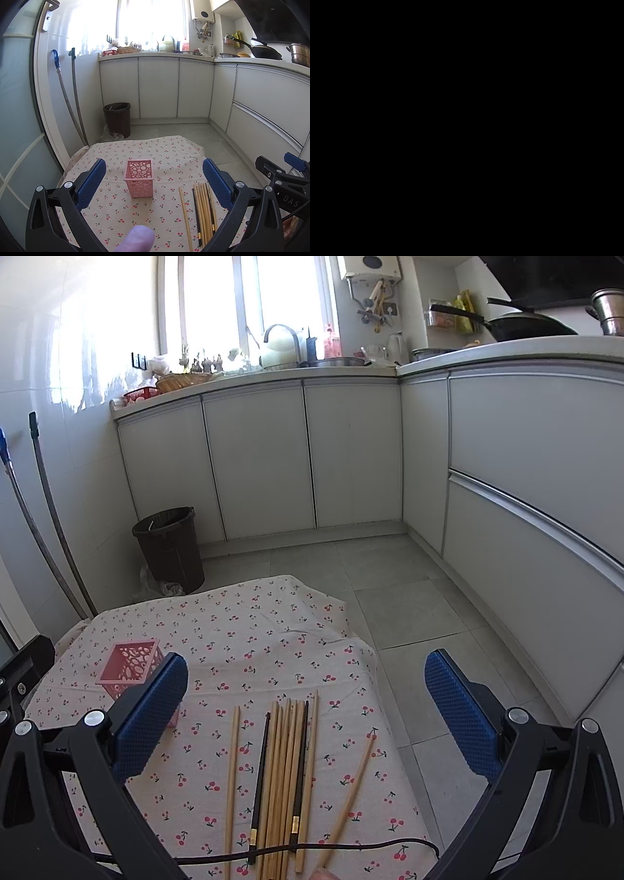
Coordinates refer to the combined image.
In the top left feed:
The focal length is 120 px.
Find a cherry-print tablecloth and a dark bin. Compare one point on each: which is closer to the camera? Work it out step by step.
Cherry-print tablecloth: pixel (135, 150), depth ≈ 51.9 cm
Dark bin: pixel (118, 119), depth ≈ 98.4 cm
Depths: 51.9 < 98.4
Answer: cherry-print tablecloth
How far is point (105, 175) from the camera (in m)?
0.39
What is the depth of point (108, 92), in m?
1.14
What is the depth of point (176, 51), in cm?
128.6
